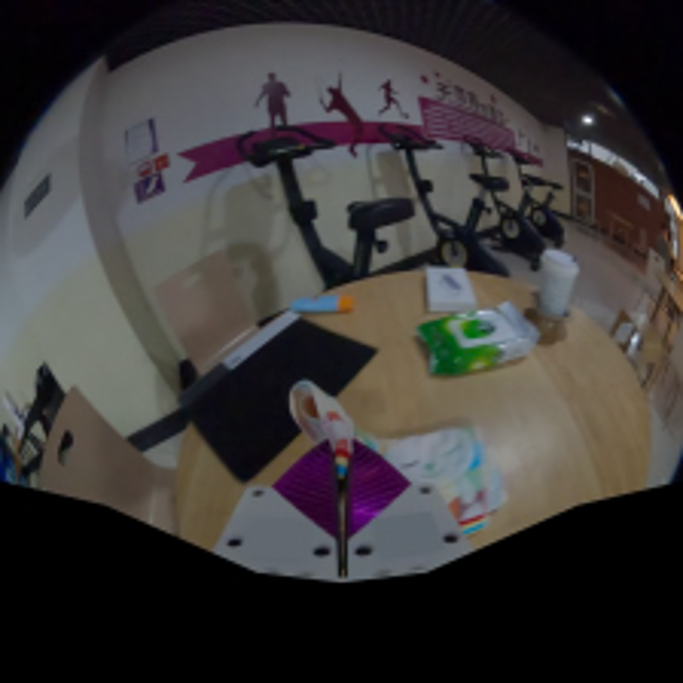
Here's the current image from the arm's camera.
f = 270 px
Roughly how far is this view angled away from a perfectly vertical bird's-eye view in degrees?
52 deg.

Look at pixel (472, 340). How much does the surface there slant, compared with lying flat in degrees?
8 deg.

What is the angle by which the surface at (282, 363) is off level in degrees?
4 deg.

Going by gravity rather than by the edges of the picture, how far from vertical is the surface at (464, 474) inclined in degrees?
86 deg.

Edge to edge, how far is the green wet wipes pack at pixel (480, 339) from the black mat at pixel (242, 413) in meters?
0.08 m.

